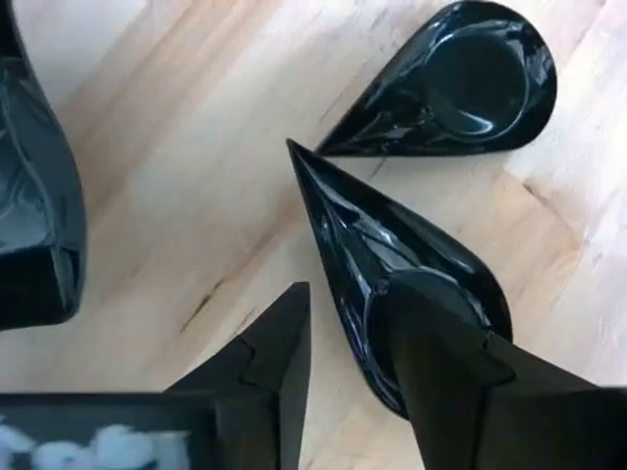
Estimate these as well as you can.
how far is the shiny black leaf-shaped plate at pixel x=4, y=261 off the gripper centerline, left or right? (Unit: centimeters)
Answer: 7.5 to the left
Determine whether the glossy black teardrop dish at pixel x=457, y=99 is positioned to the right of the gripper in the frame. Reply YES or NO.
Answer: YES
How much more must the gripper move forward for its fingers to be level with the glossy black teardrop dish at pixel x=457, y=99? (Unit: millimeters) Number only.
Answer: 45
